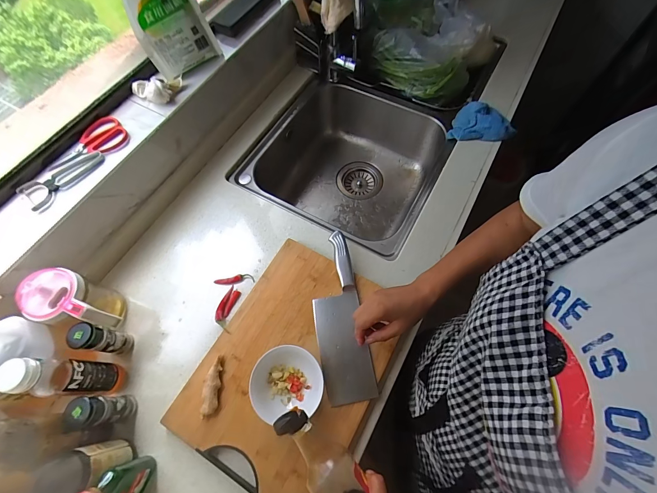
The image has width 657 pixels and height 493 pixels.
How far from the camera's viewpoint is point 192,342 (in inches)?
22.62

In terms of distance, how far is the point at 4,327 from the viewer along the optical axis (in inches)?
17.09

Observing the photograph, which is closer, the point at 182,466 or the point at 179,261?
the point at 182,466

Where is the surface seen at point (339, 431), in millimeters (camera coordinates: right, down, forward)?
(17, 285, 487)

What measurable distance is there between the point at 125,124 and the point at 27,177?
18.6 cm

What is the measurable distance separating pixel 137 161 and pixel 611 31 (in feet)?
5.483

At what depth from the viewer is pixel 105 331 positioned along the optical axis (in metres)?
0.512

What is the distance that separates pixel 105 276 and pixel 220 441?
391mm

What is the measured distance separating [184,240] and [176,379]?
0.890ft

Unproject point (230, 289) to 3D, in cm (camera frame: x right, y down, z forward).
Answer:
(-19.0, 8.3, 60.7)

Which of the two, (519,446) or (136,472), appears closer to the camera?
(519,446)

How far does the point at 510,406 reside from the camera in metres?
0.262

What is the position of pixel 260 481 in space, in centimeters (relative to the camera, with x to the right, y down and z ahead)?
(-10.1, 34.8, 47.0)

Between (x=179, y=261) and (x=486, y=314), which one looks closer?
(x=486, y=314)

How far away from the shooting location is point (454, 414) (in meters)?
0.348

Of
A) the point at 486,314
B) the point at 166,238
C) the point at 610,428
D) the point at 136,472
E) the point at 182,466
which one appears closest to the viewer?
the point at 610,428

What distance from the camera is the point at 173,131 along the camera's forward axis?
0.640 metres

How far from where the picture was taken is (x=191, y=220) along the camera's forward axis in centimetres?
67.8

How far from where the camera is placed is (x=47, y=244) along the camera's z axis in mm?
532

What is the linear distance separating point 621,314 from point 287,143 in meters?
0.798

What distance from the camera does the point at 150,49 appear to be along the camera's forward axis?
24.20 inches

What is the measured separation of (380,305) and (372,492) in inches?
8.74

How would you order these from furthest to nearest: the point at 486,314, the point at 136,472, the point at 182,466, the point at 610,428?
1. the point at 182,466
2. the point at 136,472
3. the point at 486,314
4. the point at 610,428
